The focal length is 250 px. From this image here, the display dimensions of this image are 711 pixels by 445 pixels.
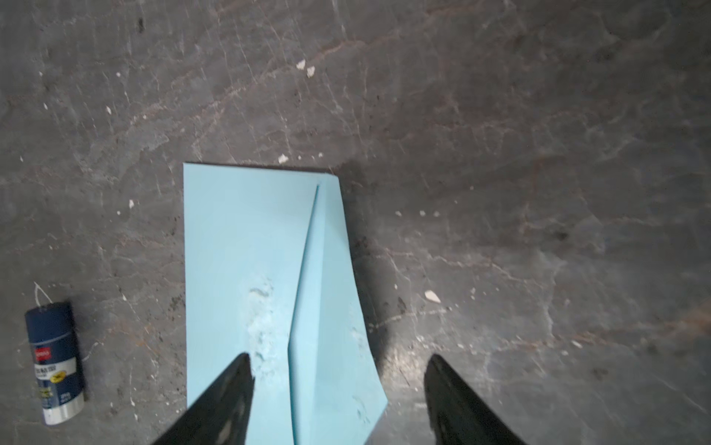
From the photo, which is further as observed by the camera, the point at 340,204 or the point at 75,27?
the point at 75,27

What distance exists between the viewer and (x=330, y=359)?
16.7 centimetres

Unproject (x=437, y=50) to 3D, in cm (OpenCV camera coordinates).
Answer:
(5.2, -8.6, 13.3)

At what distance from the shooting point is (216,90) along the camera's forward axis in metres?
0.169

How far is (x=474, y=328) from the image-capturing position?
144mm

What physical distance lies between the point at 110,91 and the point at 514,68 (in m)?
0.275

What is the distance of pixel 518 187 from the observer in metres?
0.131

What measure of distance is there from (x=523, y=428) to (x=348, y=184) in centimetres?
16.8

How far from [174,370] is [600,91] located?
1.075ft

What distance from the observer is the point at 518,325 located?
0.138m

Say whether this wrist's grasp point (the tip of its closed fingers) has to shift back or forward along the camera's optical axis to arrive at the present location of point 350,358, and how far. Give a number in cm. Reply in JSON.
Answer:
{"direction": "forward", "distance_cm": 6.9}

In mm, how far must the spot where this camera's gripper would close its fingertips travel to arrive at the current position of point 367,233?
76

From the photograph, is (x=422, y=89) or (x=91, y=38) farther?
(x=91, y=38)

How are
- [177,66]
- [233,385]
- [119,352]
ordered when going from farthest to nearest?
[119,352] > [177,66] > [233,385]

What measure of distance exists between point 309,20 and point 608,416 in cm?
26.5

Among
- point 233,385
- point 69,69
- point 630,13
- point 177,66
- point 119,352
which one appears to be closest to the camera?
point 233,385

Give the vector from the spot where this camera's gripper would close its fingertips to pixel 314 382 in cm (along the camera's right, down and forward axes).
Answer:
(-1.7, 5.2, 7.7)

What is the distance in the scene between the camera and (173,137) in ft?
0.598

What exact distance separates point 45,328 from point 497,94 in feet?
1.240

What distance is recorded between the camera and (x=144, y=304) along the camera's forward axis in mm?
209

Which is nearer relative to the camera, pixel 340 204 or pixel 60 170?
pixel 340 204

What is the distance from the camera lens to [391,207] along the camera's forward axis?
0.149 metres

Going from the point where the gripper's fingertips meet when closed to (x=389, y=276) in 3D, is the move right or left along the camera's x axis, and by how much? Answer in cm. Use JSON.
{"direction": "right", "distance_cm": 3.1}

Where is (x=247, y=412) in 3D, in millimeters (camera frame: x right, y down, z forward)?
(-32, 62, 87)

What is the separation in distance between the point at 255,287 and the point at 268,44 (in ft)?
0.492

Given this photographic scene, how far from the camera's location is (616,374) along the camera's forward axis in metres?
0.129

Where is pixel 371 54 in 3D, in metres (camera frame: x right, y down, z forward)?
(0.018, -0.090, 0.142)
